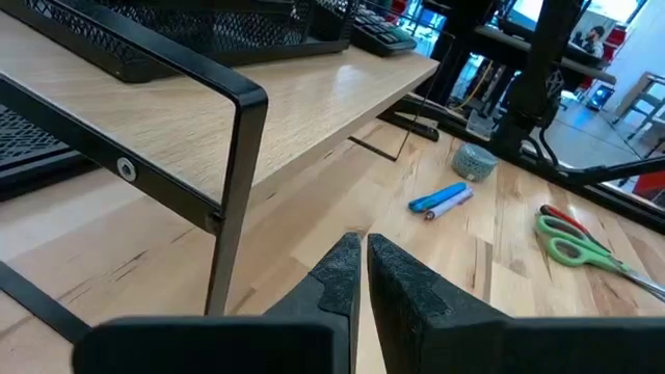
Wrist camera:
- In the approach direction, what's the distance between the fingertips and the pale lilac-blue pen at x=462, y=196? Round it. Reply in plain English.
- The approach-axis offset between the TCP and the pale lilac-blue pen at x=462, y=196 is 13 inches.
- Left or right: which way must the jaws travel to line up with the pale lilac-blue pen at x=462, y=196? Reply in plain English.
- To bring the tool in line with the pale lilac-blue pen at x=462, y=196, nudge it right.
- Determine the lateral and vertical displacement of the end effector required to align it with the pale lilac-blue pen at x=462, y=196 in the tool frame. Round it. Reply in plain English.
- Aligning the claw with the pale lilac-blue pen at x=462, y=196 in the tool frame takes 6 inches right and 4 inches down.
